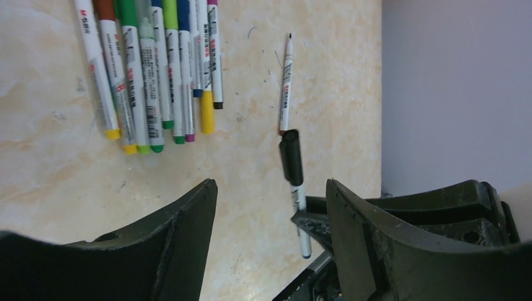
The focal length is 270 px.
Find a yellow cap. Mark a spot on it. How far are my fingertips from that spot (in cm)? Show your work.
Where the fingertips would meet: at (270, 185), depth ≈ 14.9 cm
Yellow cap: at (207, 106), depth ≈ 26.8 cm
Ahead = object depth - fingertip depth = 26.8 - 14.9 = 11.9 cm
Right of the fingertips ≈ -6.2 cm
Down from the fingertips ≈ -6.2 cm
Distance = sqrt(ahead^2 + right^2 + down^2) = sqrt(11.9^2 + (-6.2)^2 + (-6.2)^2) = 14.8 cm
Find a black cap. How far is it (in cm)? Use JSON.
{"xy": [288, 145], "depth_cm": 16.9}
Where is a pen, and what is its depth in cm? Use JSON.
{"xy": [108, 105], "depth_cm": 20.0}
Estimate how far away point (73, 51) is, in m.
0.188
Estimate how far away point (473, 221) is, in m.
0.152
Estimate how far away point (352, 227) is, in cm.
10.0
